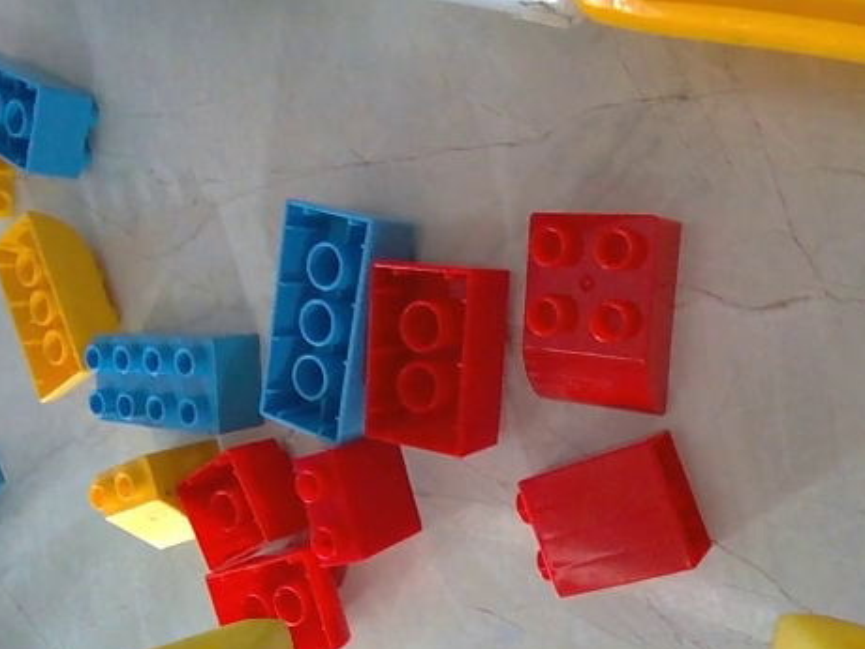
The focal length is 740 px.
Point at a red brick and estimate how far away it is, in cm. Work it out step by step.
Pixel: (613, 512)
Opposite edges: (536, 548), (692, 495)
Span in the image = sqrt((692 - 536)^2 + (548 - 495)^2) = 165 px
Physical span ≈ 4.1 cm
Depth = focal length * physical span / span in the image = 740 * 4.1 / 165 = 18.4 cm
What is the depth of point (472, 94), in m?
0.20
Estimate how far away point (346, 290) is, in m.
0.21
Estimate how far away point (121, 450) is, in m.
0.29
